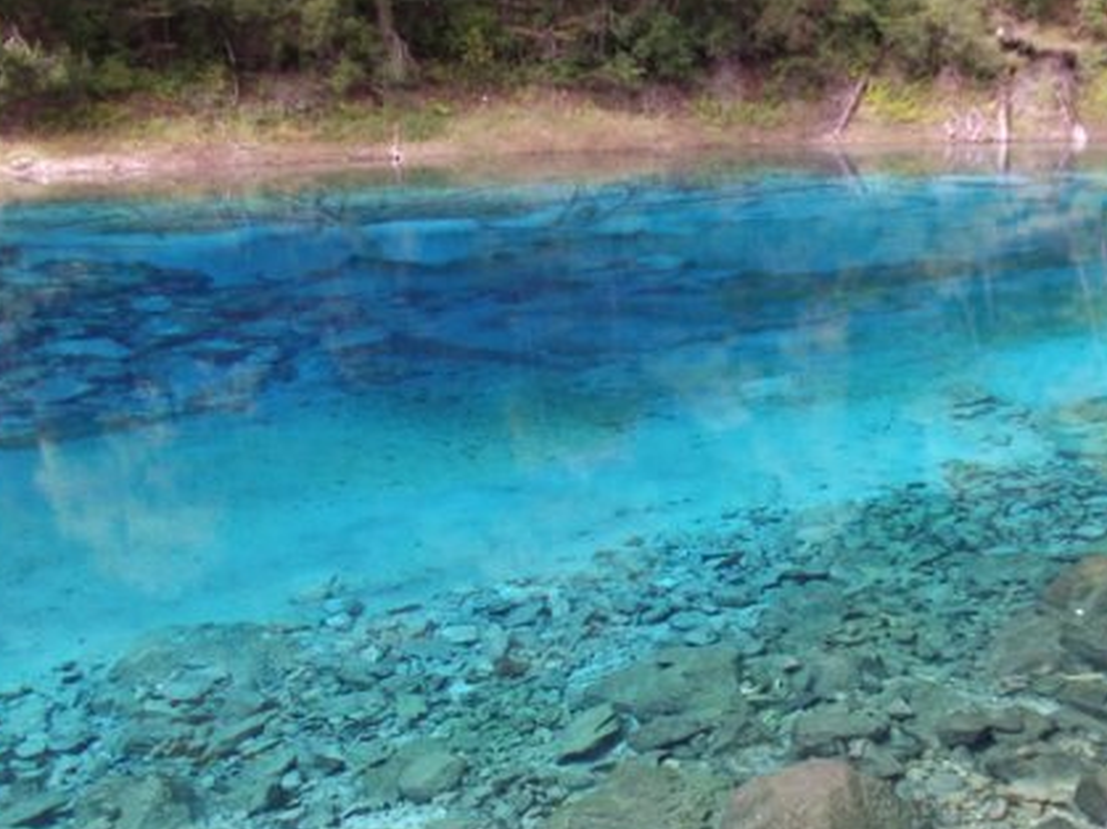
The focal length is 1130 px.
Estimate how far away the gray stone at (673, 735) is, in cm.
525.8
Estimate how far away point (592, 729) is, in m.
5.246
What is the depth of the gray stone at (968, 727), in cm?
516.8
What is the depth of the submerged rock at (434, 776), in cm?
501.4
